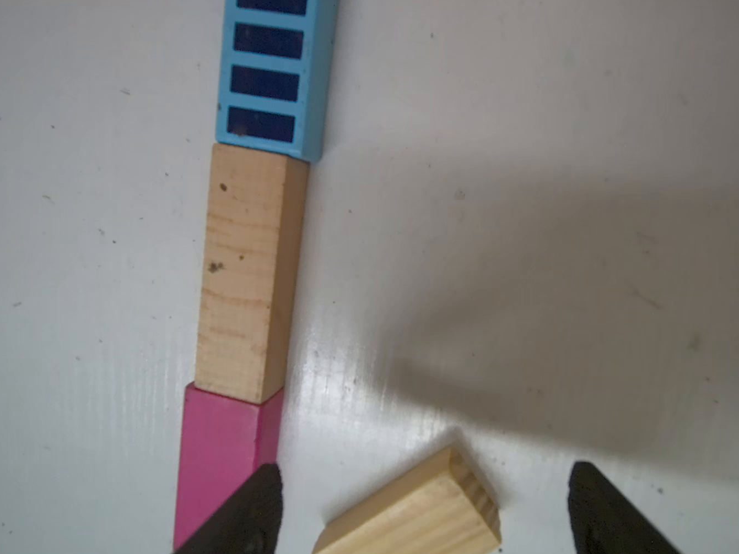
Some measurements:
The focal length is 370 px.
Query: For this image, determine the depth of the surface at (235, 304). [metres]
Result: About 0.129 m.
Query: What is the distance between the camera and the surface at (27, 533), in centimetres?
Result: Roughly 17.7 cm from the viewpoint.
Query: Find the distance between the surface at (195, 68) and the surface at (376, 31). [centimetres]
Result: About 6.3 cm.
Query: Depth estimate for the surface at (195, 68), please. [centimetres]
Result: Depth: 13.5 cm.
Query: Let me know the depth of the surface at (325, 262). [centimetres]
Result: I'd say 13.5 cm.
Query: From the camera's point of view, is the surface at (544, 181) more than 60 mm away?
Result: yes
